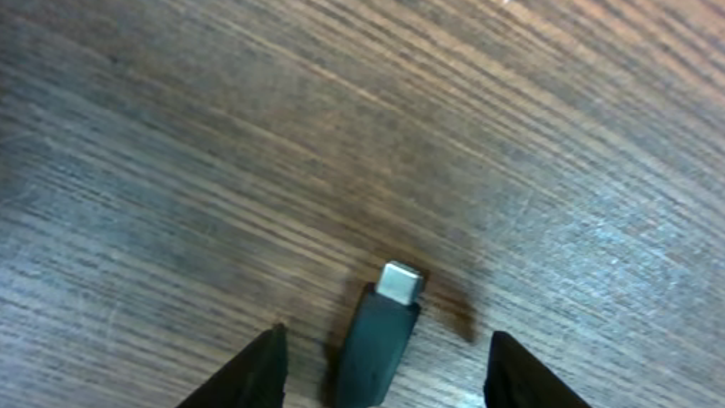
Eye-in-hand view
1. Say the depth of the spot at pixel (24, 12).
A: 21 cm
B: 8 cm
C: 13 cm
B
2. Is the spot at pixel (220, 64) at less than 5.3 cm from the camera?
A: Yes
B: No
B
3. What depth would a depth sensor at the camera report for the spot at pixel (628, 19)?
A: 13 cm
B: 8 cm
B
4. What's the as-the-crow-flies distance from the spot at pixel (220, 64) to the spot at pixel (147, 331)?
A: 10 cm
B: 6 cm
B
5. What distance is the spot at pixel (283, 331) from the camera at?
A: 10 cm
B: 5 cm
A
6. What's the z-distance of the spot at pixel (364, 3) from the camera?
A: 21 cm
B: 8 cm
C: 5 cm
D: 13 cm
B
7. How far does the spot at pixel (24, 12) sit from the spot at pixel (364, 3)?
A: 3 cm
B: 12 cm
C: 24 cm
D: 6 cm
D
